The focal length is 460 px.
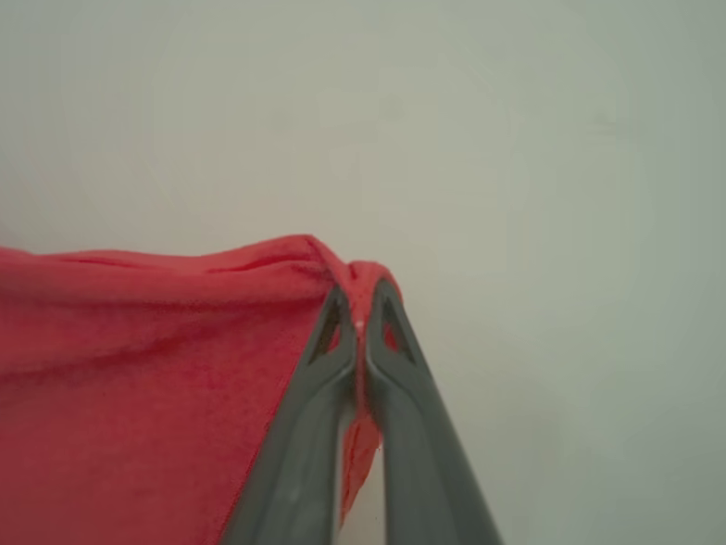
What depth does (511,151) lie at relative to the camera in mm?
293

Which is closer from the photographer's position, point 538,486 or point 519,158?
point 519,158

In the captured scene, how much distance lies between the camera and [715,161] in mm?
270

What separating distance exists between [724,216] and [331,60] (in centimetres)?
27.6

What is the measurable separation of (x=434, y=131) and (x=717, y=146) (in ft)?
0.572

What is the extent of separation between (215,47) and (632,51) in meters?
0.269

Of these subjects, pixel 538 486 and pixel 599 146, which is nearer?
pixel 599 146

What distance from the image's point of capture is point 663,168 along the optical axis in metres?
0.277

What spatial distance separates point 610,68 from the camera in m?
0.266

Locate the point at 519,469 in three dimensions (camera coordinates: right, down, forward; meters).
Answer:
(0.116, 0.146, 0.343)

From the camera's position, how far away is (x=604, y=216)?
29.7 centimetres

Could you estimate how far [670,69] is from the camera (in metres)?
0.259

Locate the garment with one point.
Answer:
(18, 359)

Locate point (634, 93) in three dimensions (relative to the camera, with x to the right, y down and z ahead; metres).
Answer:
(0.167, -0.110, 0.267)

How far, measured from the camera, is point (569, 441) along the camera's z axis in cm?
33.5

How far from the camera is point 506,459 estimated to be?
0.343 m

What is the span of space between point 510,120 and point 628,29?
0.084m
